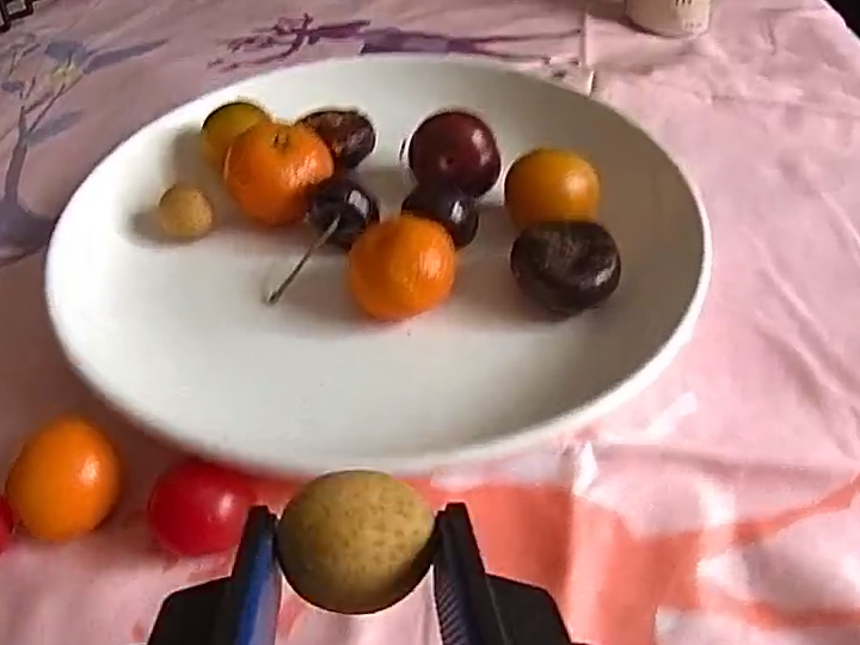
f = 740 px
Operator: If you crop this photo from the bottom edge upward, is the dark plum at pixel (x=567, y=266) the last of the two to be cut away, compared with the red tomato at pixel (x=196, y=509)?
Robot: Yes.
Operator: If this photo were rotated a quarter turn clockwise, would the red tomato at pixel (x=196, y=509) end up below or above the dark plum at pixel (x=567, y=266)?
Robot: Above.
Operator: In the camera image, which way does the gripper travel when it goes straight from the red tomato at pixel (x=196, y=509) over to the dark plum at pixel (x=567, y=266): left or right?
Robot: Right.
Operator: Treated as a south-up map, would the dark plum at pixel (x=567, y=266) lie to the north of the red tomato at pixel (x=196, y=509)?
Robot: No.
